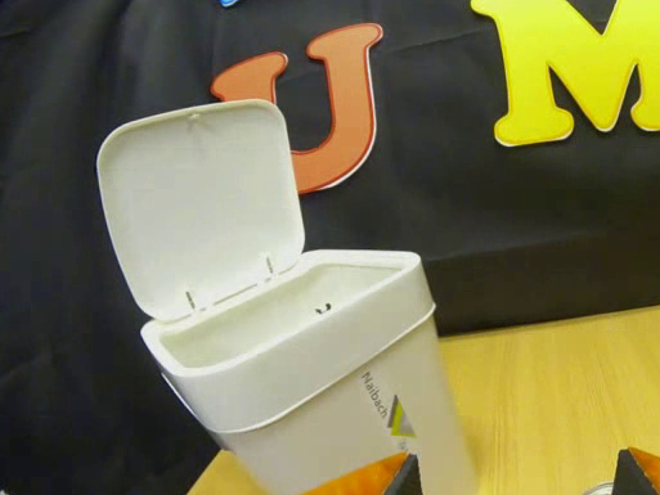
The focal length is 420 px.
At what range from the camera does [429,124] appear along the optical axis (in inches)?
22.03

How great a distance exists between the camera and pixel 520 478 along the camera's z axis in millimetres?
333

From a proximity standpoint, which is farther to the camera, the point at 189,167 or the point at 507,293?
the point at 507,293

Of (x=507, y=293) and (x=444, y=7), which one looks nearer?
(x=444, y=7)

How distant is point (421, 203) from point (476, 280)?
164 millimetres

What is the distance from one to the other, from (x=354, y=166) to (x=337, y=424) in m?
0.46

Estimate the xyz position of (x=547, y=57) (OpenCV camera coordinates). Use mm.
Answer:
(260, -311, 457)

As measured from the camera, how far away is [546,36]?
45.1 cm

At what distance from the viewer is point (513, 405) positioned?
454mm

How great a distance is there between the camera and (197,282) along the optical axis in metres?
0.37

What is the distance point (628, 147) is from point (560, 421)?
43.4 centimetres

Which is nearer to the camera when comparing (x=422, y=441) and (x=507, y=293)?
(x=422, y=441)

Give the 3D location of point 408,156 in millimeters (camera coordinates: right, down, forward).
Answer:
(106, -151, 584)

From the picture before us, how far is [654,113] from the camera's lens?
0.41 m

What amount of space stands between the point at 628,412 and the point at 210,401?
44.7 centimetres

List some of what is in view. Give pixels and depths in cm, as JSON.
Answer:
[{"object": "white desktop bin", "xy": [319, 397], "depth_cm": 23.4}]

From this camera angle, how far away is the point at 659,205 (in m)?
0.44

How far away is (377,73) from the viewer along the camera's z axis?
0.58 metres
